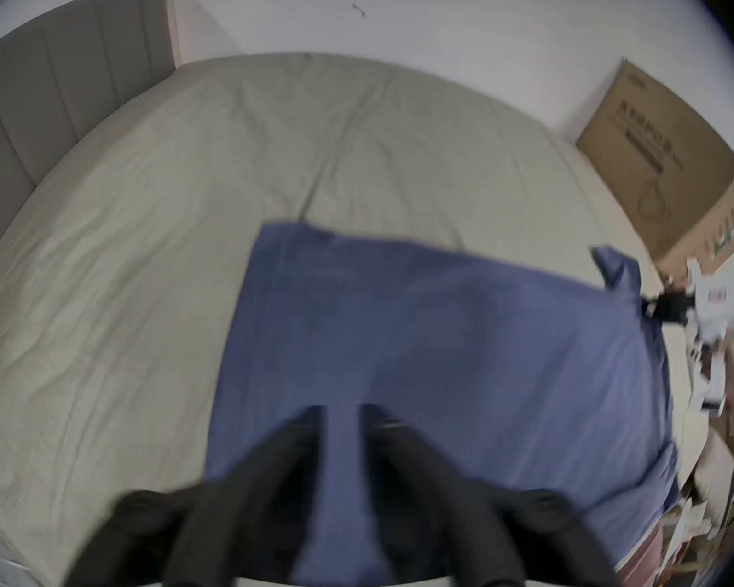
In terms of distance from the camera, does the spot at pixel (133, 285) exceed the spot at pixel (499, 297)? Reply YES or NO.
Answer:
NO
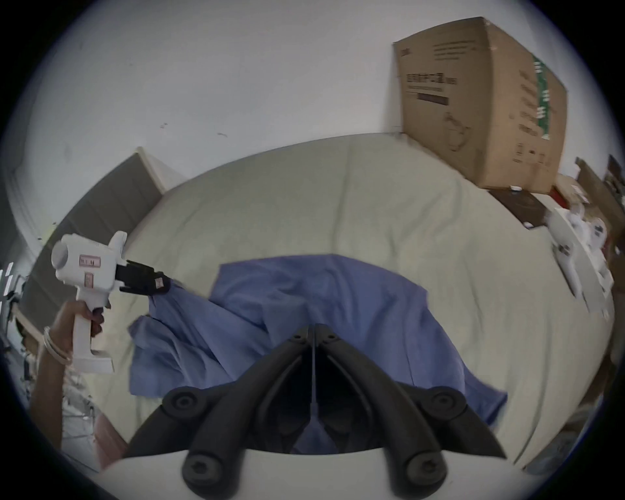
In terms of distance from the camera, does the spot at pixel (254, 103) exceed the spot at pixel (333, 290)? Reply YES or NO.
Answer:
YES
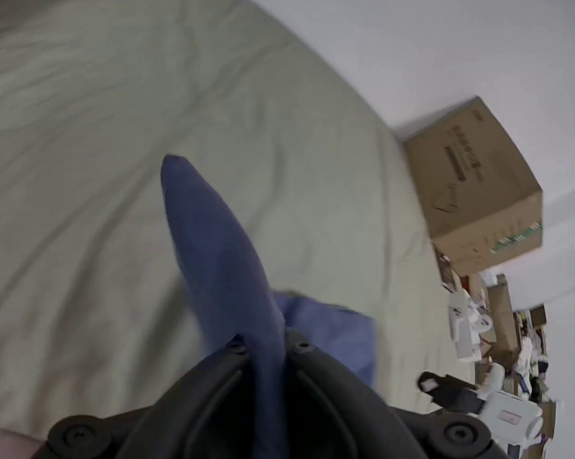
In terms of distance from the camera, does the spot at pixel (416, 198) exceed the spot at pixel (143, 277)? Reply YES or NO.
Answer:
YES
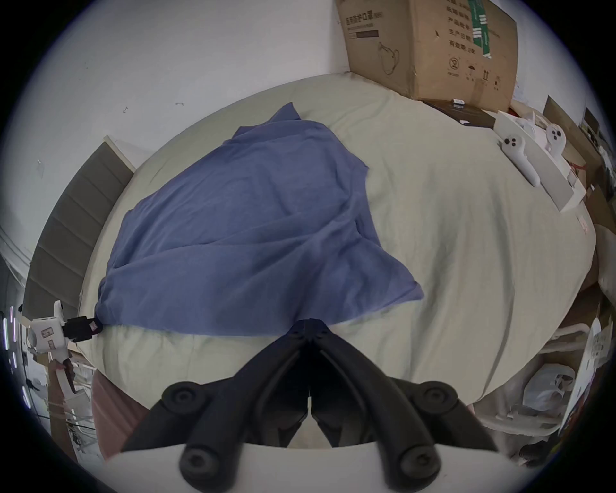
In terms of distance from the camera, does the spot at pixel (223, 311) exceed the spot at pixel (303, 90)? Reply YES or NO.
Answer:
NO
